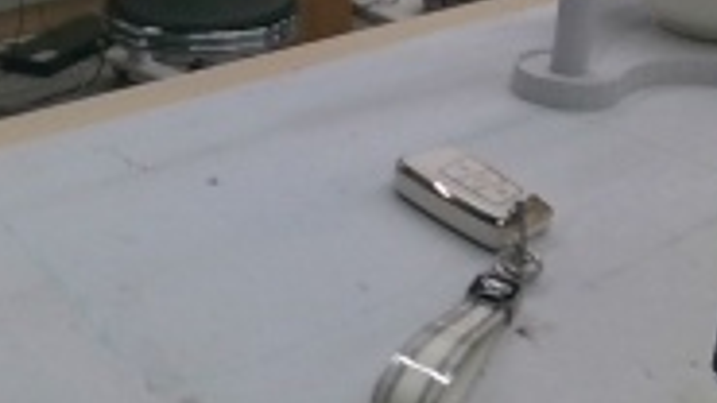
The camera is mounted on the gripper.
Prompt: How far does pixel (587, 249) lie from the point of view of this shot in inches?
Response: 13.6

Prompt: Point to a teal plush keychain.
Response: No teal plush keychain in view

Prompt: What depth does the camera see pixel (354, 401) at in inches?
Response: 10.3

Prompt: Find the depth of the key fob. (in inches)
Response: 13.8

